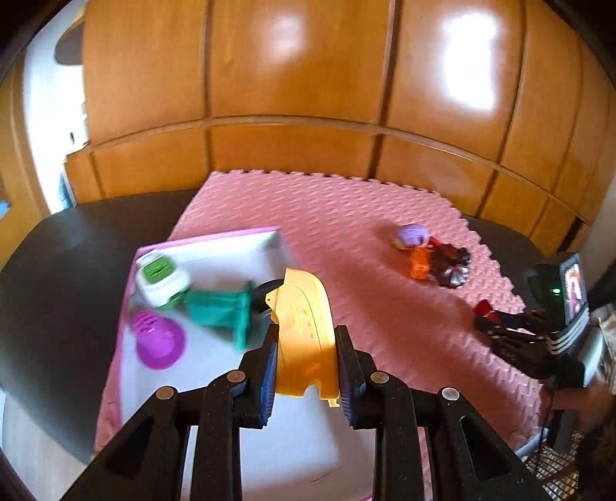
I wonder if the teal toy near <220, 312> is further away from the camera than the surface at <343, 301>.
No
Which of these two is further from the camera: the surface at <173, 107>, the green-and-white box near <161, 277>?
The surface at <173, 107>
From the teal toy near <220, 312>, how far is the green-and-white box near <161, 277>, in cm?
7.0 centimeters
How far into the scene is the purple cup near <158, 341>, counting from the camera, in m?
0.168 meters
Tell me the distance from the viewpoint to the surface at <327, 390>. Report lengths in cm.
9.5 centimeters
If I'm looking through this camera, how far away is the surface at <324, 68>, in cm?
34.6 centimeters
